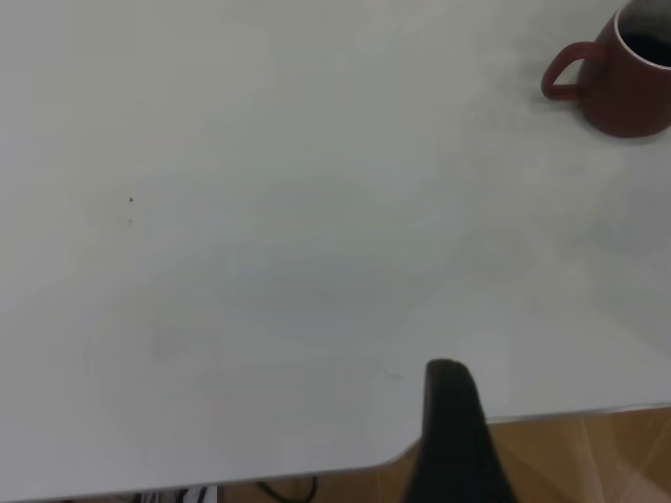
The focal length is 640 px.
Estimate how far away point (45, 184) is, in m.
0.534
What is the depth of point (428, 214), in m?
0.518
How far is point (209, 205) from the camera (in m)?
0.524
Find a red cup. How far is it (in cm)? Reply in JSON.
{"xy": [625, 72], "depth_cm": 48.8}
